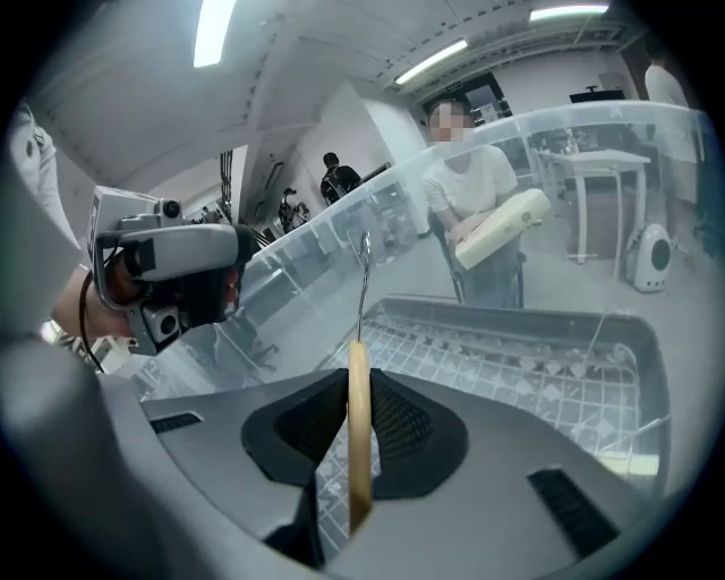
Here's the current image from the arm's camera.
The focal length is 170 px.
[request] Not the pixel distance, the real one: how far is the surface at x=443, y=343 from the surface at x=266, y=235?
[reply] 385.9 cm.
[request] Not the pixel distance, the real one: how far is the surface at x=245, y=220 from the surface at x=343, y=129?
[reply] 395.2 cm.
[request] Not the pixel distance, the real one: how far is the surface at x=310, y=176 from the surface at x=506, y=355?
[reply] 376.2 cm.
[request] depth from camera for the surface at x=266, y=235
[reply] 321.9 cm.
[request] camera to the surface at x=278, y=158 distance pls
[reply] 273.0 cm.
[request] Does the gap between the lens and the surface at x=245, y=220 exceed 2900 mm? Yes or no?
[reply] Yes.
